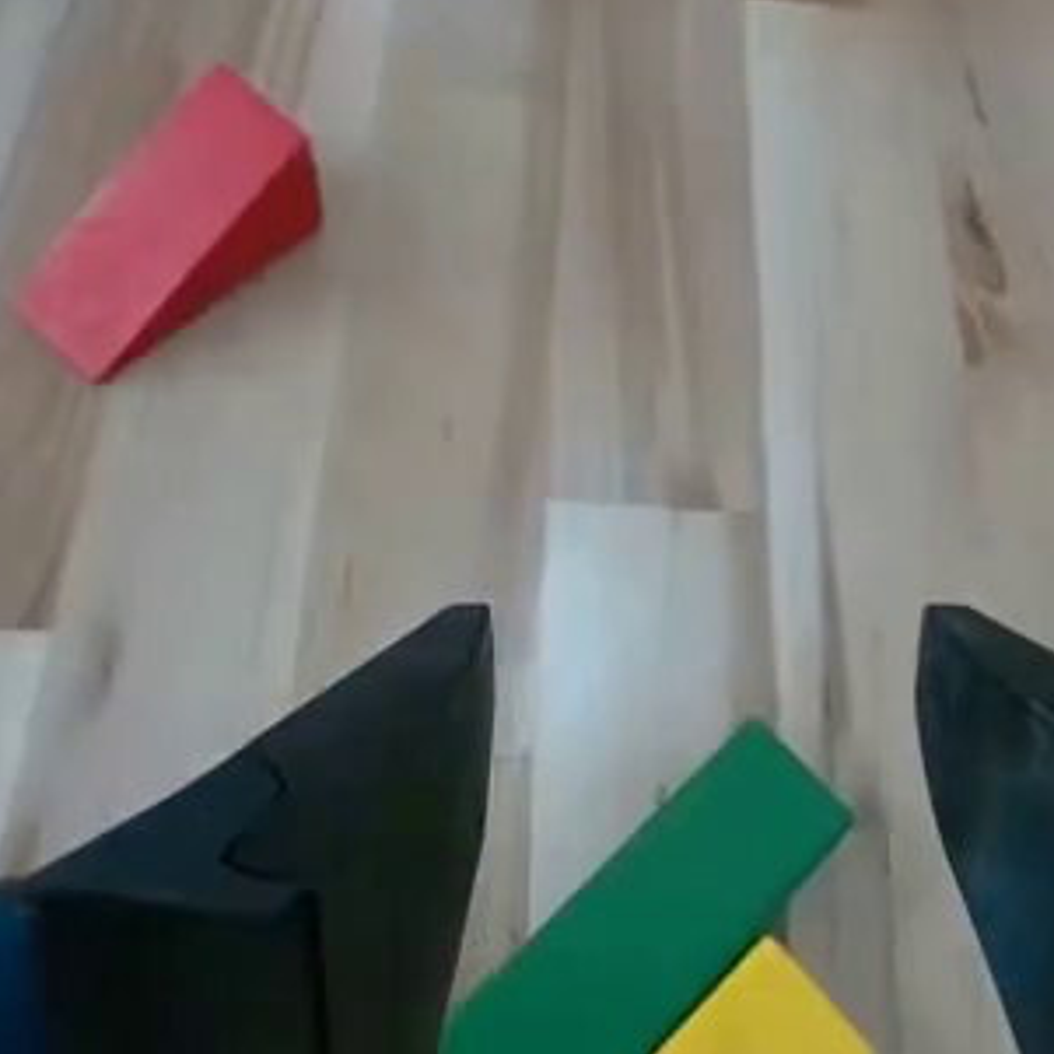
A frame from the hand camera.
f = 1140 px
Relative to the red block at pixel (204, 208), is steering to the left a move toward or away from it? Toward.
An arm moving in from the image's right side grabs the first object it reaches horizontally. Which is it, the red block at pixel (204, 208) or the green block at pixel (572, 1017)? The green block.
